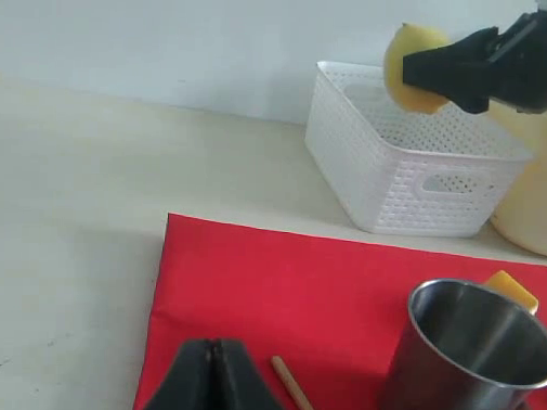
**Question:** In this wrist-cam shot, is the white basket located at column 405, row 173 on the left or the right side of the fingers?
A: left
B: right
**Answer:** B

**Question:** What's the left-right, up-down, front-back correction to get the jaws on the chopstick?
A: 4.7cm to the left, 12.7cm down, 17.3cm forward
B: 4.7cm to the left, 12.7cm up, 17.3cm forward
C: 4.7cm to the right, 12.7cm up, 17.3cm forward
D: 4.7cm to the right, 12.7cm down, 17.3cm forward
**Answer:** D

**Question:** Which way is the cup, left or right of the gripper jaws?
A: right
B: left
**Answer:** A

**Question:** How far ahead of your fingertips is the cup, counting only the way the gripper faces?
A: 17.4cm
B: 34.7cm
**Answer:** A

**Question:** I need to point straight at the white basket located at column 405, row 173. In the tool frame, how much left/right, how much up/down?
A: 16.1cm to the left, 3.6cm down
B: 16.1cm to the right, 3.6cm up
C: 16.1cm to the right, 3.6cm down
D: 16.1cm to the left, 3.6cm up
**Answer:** C

